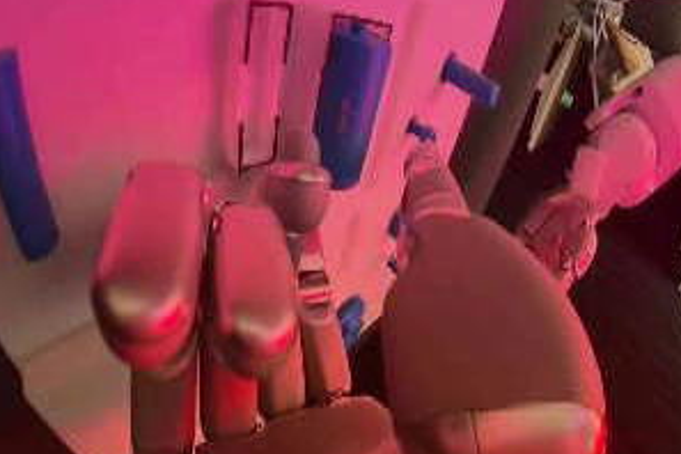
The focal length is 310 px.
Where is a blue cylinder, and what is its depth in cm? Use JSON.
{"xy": [358, 63], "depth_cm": 12.0}
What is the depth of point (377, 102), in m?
0.137
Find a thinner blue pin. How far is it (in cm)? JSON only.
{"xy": [457, 74], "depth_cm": 21.3}
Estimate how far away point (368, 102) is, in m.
0.132
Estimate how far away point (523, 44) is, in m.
0.383
